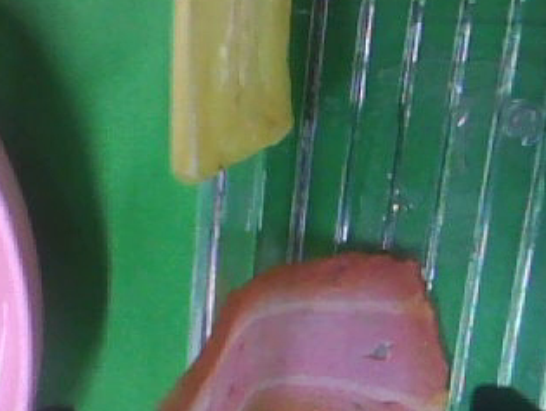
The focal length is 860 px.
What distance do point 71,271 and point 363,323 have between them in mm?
77

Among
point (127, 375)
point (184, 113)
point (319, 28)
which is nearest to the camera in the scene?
point (184, 113)

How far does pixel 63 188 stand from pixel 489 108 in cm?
10.7

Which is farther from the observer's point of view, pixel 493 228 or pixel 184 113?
pixel 493 228

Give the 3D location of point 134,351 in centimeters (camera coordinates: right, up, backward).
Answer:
(-3.7, -3.9, -22.9)

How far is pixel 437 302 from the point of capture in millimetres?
218

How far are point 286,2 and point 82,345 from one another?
0.342 ft

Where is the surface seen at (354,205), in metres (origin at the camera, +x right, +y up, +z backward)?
(0.020, 0.000, -0.215)

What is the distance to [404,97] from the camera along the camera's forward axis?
0.208m

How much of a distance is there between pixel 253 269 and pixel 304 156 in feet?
0.104

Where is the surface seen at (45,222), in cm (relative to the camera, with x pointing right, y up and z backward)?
(-5.9, -0.5, -22.3)

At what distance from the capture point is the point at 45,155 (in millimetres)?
219

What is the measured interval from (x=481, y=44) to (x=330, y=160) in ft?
0.145

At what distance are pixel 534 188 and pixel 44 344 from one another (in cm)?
13.3

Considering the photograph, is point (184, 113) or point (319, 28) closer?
point (184, 113)

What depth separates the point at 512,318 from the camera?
21.7cm

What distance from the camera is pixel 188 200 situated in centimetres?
21.8

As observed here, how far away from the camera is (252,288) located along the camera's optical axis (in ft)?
0.681

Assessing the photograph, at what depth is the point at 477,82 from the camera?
20.6cm

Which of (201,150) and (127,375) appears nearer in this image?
(201,150)

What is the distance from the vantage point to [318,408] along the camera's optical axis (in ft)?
0.728

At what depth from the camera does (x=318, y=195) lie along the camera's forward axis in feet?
0.705

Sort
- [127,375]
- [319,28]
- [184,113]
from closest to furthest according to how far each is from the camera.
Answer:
[184,113] → [319,28] → [127,375]
